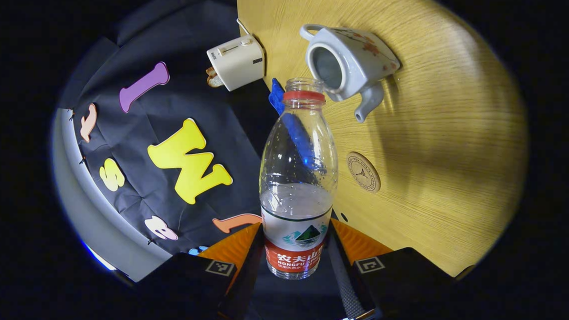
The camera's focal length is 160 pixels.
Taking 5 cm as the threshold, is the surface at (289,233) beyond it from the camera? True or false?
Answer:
true
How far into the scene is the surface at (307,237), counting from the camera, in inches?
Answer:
4.0 in
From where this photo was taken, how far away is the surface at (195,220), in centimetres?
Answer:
64.9 cm
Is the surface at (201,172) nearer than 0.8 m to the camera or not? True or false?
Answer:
true
